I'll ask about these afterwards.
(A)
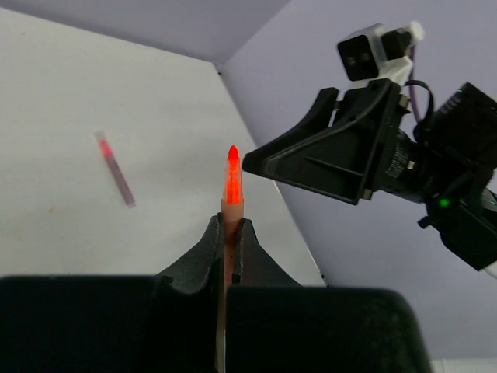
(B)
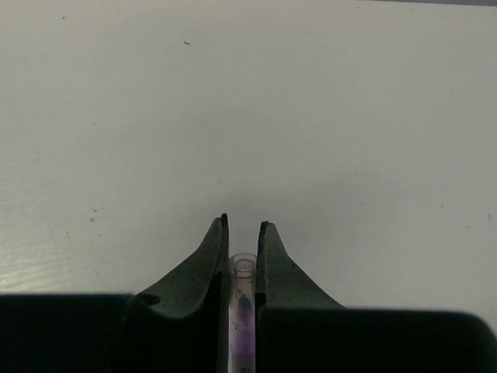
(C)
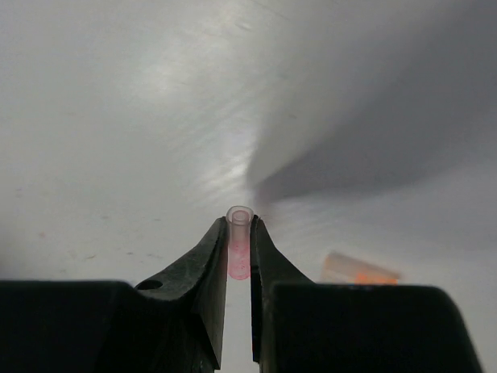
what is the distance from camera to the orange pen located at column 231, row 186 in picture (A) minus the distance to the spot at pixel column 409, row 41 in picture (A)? -4.7 inches.
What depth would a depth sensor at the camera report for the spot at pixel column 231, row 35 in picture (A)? 29.3 inches.
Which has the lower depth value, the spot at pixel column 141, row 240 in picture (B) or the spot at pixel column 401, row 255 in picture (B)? The spot at pixel column 141, row 240 in picture (B).
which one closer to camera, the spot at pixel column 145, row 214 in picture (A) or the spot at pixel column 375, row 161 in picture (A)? The spot at pixel column 375, row 161 in picture (A).
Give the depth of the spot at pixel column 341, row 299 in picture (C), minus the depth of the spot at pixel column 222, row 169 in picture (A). -23.5 inches.
